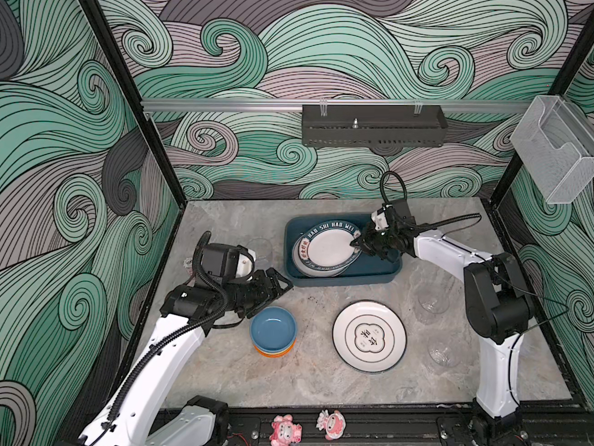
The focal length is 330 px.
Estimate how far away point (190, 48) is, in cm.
87.6
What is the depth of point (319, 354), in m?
0.876
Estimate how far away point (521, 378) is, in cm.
83.9
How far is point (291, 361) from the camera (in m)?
0.863
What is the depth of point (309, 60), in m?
0.907
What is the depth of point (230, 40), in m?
0.864
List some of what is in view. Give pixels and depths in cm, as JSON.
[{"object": "orange shallow bowl", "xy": [264, 353], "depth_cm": 80.9}, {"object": "blue shallow bowl", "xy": [270, 330], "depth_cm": 84.0}, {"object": "teal plastic bin", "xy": [370, 270], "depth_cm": 100.7}, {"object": "pink white small figure", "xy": [333, 425], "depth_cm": 73.3}, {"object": "pink plush pig figure", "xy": [285, 432], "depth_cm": 72.2}, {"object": "clear plastic cup", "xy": [445, 352], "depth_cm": 85.1}]
